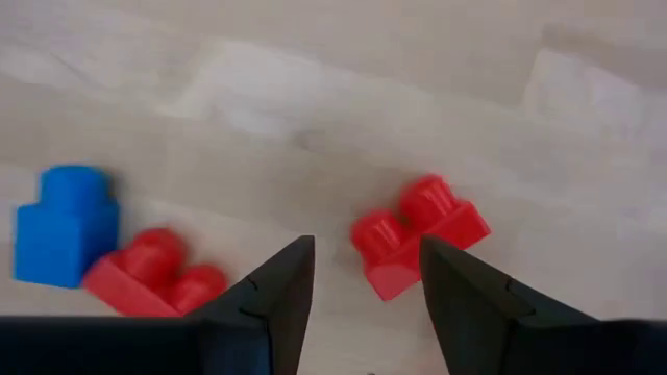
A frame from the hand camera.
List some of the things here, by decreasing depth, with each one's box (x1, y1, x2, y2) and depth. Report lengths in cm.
red toy block: [82, 228, 227, 317], 17.1 cm
red toy block: [350, 175, 491, 301], 17.1 cm
blue toy block: [14, 166, 120, 288], 16.4 cm

